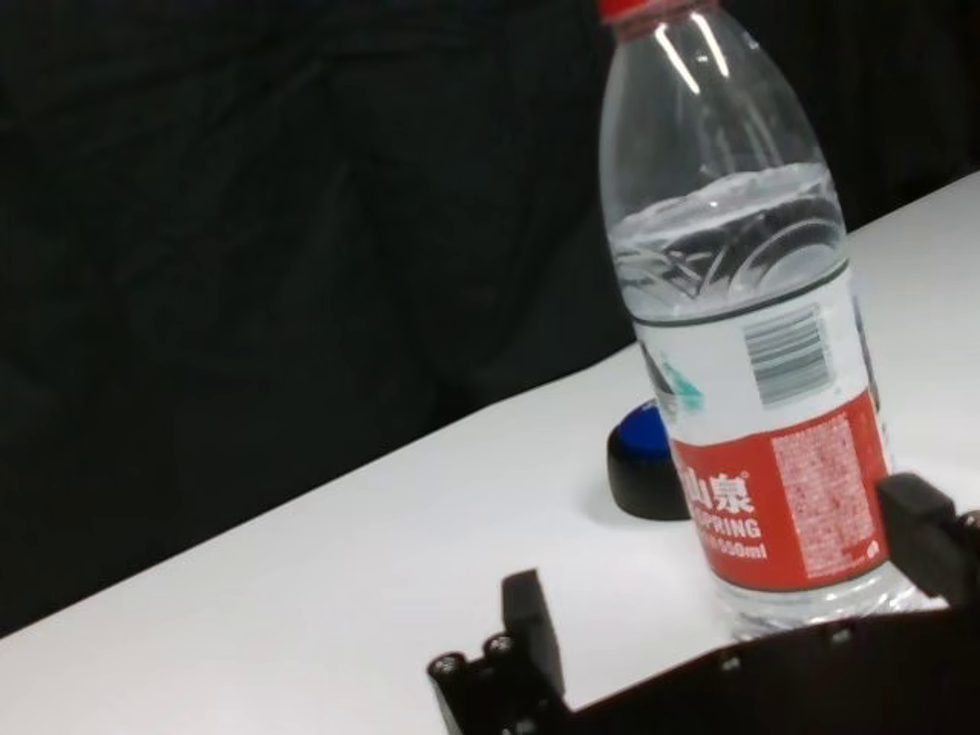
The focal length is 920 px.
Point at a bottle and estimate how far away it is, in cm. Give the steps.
Position in the image: (720, 198)
Endpoints: (635, 328), (850, 285)
Size in the image = sqrt((850 - 635)**2 + (328 - 285)**2) = 219 px
Real size ~ 6.0 cm
Distance from the camera = focal length * real size / size in the image = 920 * 6.0 / 219 = 25.2 cm
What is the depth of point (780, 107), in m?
0.247
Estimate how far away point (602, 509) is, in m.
0.448
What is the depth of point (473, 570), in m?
0.432
